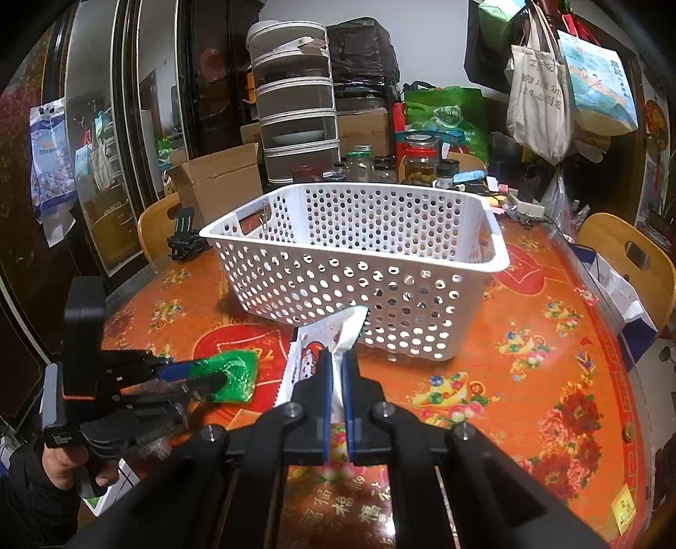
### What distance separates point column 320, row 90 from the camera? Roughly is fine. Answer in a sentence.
Along the camera's viewing axis, point column 320, row 90 is 57 cm out.

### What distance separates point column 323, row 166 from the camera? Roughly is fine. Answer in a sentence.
Along the camera's viewing axis, point column 323, row 166 is 70 cm out.

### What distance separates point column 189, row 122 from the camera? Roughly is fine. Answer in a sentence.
Along the camera's viewing axis, point column 189, row 122 is 81 cm out.

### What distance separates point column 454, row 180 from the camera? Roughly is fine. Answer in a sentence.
Along the camera's viewing axis, point column 454, row 180 is 62 cm out.

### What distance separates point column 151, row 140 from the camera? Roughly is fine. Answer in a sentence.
Along the camera's viewing axis, point column 151, row 140 is 98 cm out.

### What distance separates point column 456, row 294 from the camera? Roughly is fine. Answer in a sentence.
Along the camera's viewing axis, point column 456, row 294 is 17 cm out.

